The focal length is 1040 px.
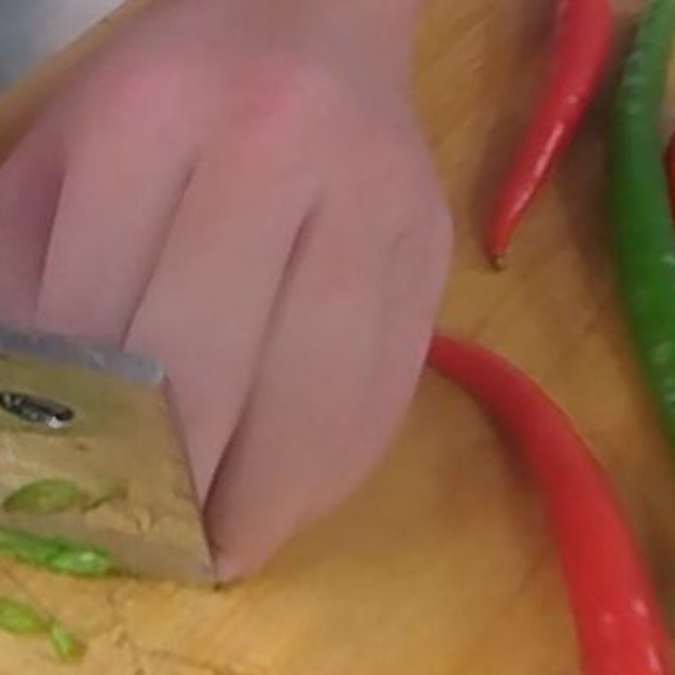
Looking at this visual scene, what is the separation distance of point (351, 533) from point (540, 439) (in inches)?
1.56

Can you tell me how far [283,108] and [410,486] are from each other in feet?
0.26

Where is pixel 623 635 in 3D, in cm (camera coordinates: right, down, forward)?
(4.5, 4.7, 17.6)

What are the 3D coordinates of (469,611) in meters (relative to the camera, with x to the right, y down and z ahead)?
(0.023, 0.048, 0.193)

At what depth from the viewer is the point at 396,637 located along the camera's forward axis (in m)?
0.19

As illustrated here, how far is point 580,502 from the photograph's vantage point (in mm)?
190

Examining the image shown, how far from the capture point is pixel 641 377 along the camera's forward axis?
215 millimetres

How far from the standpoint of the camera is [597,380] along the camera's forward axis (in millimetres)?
217

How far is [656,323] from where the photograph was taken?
8.34 inches

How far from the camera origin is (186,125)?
0.535 feet

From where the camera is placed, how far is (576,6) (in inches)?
10.28

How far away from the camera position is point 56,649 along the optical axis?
0.19 metres

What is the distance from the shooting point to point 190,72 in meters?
0.17

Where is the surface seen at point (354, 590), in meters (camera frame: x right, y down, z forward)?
(0.002, 0.045, 0.195)
